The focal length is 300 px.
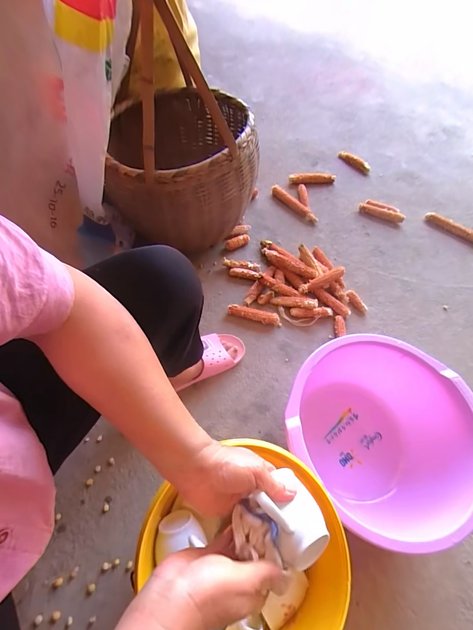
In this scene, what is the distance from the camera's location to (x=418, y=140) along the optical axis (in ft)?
4.55

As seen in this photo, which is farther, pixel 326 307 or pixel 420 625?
pixel 326 307

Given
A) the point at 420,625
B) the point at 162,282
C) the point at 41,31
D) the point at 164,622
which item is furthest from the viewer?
the point at 420,625

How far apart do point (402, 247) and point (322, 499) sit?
899 millimetres

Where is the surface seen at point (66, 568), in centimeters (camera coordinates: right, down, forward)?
(-30.9, 46.2, 54.4)

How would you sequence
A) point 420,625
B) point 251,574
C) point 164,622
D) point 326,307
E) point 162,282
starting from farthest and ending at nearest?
point 326,307 > point 420,625 > point 162,282 > point 251,574 > point 164,622

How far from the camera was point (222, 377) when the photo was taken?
0.75 metres

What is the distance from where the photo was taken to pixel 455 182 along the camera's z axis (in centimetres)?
122.0

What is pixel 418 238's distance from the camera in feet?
3.41

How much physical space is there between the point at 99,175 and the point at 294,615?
0.79 m

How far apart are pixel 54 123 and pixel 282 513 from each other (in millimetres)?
709

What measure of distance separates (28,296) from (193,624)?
0.919ft

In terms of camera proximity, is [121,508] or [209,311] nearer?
[121,508]

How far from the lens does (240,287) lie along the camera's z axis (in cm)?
87.3

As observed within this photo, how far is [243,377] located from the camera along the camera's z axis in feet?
2.45

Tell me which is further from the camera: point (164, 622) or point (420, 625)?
point (420, 625)

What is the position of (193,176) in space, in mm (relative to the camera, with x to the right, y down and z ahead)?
(-89, -286, 617)

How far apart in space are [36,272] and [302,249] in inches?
30.52

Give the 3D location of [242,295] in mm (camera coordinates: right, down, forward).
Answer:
(18, -55, 857)

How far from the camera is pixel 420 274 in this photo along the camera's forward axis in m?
0.97

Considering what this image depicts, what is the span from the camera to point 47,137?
563mm

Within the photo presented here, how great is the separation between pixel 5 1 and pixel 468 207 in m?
1.41

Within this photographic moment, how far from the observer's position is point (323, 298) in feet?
2.85
